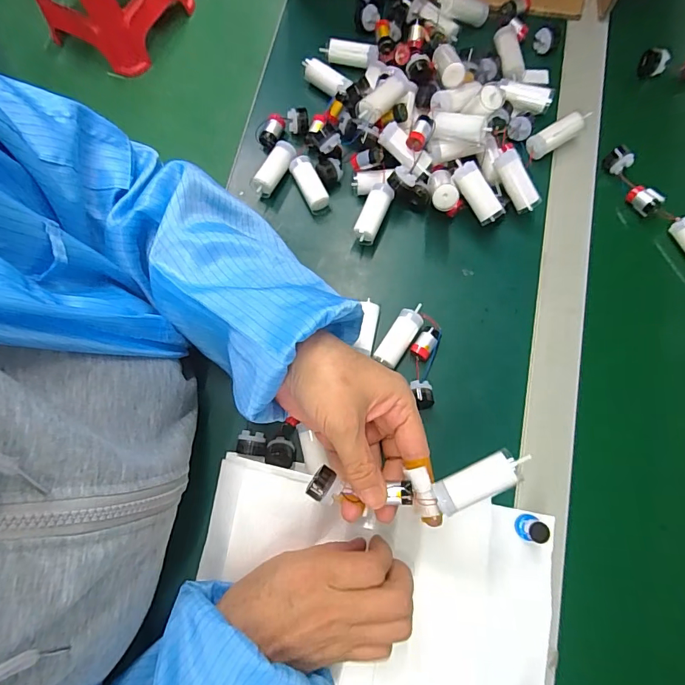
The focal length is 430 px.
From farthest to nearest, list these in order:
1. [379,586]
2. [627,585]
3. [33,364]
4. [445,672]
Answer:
[627,585] → [445,672] → [379,586] → [33,364]

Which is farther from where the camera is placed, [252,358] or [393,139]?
[393,139]

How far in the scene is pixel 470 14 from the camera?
42.7 cm

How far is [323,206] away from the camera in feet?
1.281

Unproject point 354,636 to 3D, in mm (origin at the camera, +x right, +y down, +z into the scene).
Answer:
(8, 186, 270)

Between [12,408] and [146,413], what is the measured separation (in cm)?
8.5

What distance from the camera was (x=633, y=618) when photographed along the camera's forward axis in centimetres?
82.6

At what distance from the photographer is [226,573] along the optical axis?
30.5cm

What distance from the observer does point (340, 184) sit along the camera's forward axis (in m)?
0.401

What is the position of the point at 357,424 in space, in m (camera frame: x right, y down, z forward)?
(0.009, 0.049, 0.256)

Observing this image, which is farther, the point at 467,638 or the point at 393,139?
the point at 393,139

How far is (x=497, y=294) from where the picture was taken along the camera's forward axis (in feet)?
1.221

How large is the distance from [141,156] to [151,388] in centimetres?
17.7

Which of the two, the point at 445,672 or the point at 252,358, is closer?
the point at 252,358

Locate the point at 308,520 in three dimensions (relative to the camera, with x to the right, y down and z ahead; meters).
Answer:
(-0.025, 0.133, 0.319)

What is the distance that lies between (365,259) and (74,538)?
29.1 cm

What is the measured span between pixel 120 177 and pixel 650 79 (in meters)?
0.502

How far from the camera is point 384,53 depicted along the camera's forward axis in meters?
0.411

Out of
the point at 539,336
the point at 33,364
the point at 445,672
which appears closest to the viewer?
the point at 33,364

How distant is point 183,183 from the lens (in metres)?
0.294

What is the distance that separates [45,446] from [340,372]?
0.491ft

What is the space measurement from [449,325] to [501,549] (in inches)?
7.02

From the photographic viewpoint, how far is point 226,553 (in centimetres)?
30.7
